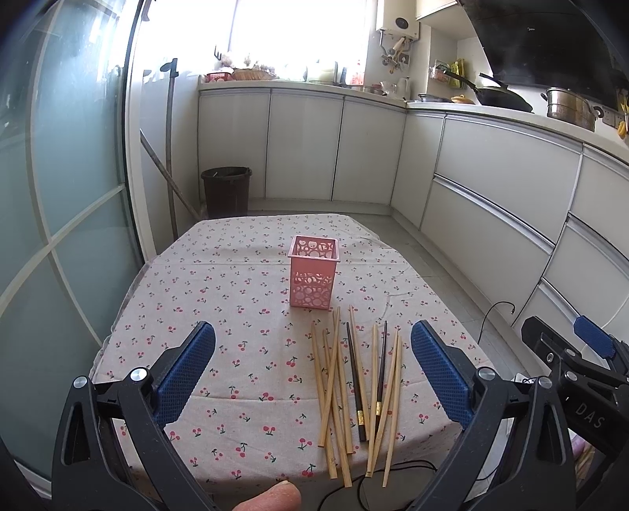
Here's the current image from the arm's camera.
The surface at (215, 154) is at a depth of 120.2 cm.
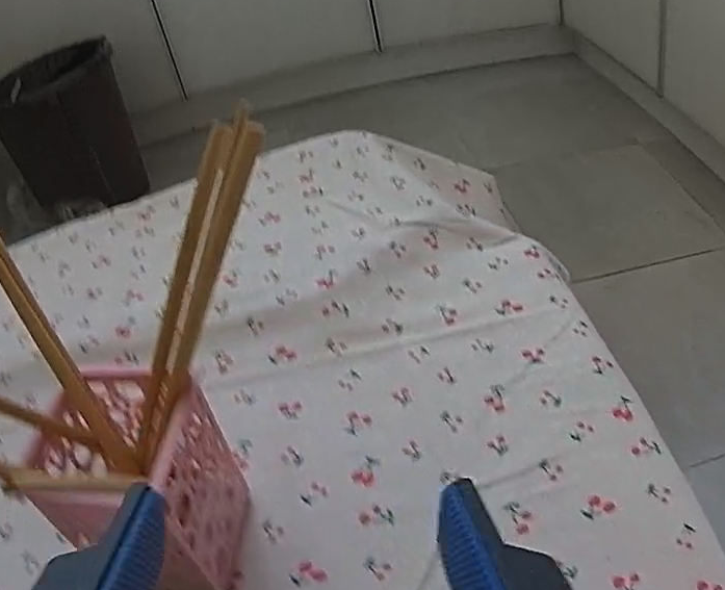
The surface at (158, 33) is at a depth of 113.7 cm.
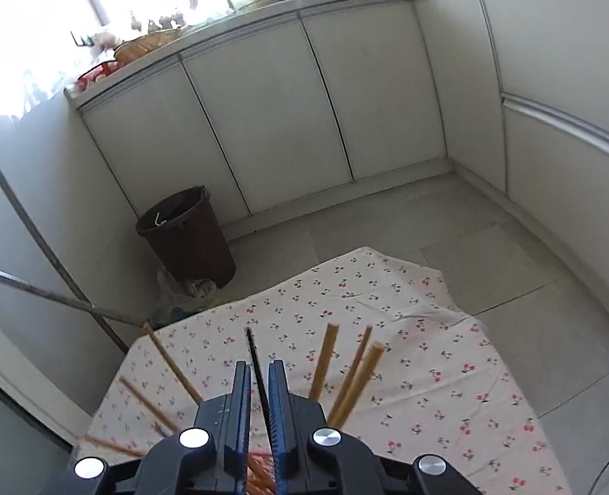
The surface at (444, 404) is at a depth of 32.4 cm.
